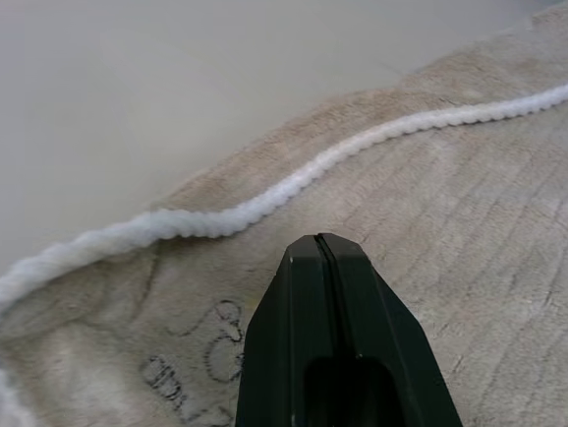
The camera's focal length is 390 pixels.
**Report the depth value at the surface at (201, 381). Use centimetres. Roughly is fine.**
Somewhere near 11 cm.

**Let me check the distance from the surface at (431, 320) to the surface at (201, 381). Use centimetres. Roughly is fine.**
roughly 7 cm

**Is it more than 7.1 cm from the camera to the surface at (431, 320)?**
yes

